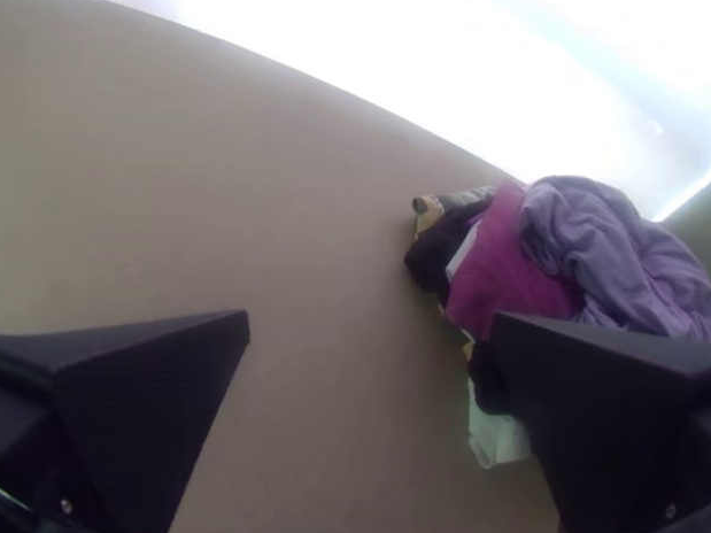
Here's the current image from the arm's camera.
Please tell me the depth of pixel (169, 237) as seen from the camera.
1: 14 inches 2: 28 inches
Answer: 1: 14 inches
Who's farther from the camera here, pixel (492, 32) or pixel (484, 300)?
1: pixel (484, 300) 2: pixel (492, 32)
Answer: 2: pixel (492, 32)
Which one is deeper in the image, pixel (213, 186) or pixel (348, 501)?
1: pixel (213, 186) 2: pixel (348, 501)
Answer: 1: pixel (213, 186)
